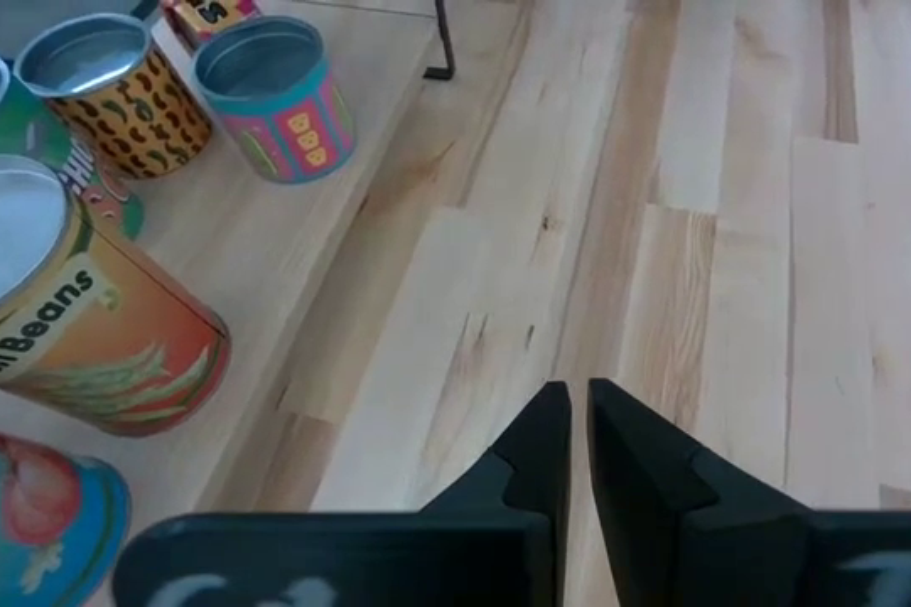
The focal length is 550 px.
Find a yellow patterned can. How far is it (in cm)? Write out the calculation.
Location: (118, 85)
Opposite edges: (86, 130), (158, 48)
Size in the image = sqrt((158 - 86)^2 + (130 - 48)^2) = 109 px
Real size ≈ 5.6 cm
Depth = focal length * real size / size in the image = 550 * 5.6 / 109 = 28.3 cm
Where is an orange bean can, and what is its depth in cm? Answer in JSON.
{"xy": [83, 344], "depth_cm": 18.3}
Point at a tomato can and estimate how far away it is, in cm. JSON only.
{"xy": [32, 508], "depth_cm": 17.8}
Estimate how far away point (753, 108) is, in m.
0.379
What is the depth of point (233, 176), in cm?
30.7
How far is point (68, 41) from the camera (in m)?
0.282
